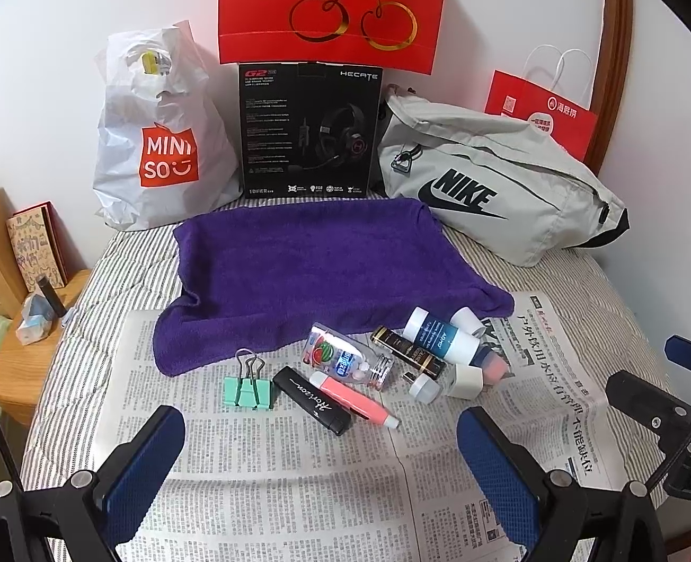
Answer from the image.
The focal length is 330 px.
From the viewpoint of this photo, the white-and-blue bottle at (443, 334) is thirty centimetres away.
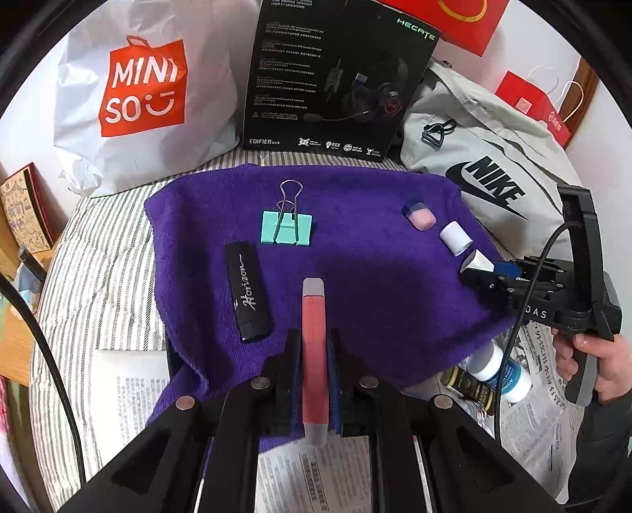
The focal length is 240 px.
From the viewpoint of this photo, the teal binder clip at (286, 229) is twenty centimetres away.
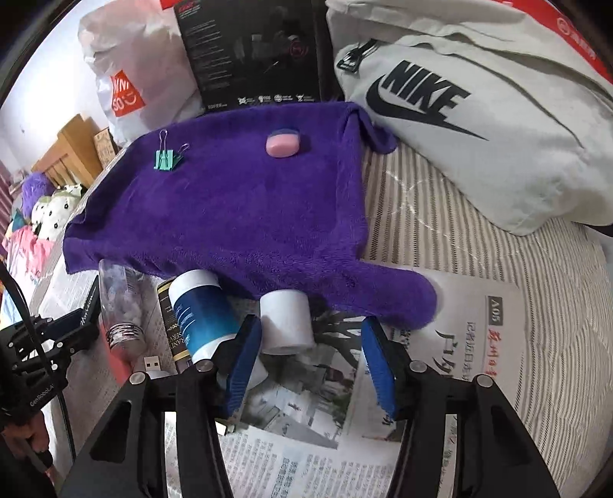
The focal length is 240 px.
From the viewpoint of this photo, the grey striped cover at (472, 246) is sixteen centimetres away.
